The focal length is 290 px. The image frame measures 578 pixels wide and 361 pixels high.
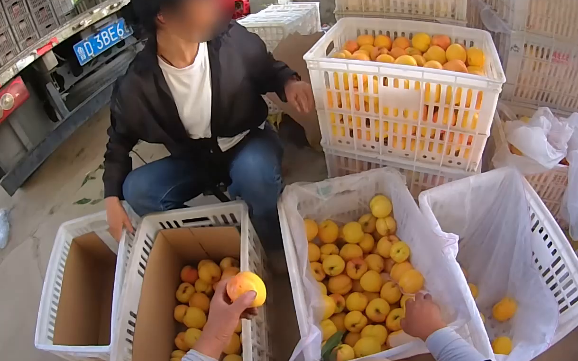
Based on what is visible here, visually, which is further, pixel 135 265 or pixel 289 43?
pixel 289 43

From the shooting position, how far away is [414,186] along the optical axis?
2.713 ft

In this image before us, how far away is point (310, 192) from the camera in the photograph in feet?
2.58

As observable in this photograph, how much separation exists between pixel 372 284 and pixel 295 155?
0.75 m

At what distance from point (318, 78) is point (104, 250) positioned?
93.5 cm

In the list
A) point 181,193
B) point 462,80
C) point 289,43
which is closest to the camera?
point 462,80

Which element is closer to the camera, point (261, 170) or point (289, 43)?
point (261, 170)

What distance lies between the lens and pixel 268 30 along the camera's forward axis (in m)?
1.19

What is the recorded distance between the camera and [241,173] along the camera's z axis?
2.229 ft

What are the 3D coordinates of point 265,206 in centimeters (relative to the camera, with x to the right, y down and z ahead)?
(-6.0, 6.7, 74.5)

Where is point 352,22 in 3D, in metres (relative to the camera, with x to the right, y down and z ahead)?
(0.211, -0.518, 0.846)

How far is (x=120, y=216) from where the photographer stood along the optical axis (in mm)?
745

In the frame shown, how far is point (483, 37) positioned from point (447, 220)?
1.840 ft

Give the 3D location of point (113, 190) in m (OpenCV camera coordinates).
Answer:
(-0.511, 0.038, 0.736)

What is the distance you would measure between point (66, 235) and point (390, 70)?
1.15 m

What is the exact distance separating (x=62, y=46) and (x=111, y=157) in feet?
3.37

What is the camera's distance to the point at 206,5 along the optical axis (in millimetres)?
542

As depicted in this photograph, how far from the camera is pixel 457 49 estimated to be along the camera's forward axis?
25.90 inches

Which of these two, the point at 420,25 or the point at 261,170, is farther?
the point at 420,25

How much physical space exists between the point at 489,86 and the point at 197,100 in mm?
723

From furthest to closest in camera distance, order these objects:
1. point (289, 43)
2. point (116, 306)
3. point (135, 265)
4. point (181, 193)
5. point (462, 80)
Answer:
point (289, 43) > point (181, 193) > point (135, 265) > point (116, 306) > point (462, 80)

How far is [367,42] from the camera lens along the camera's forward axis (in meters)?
0.83

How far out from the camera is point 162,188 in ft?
2.54
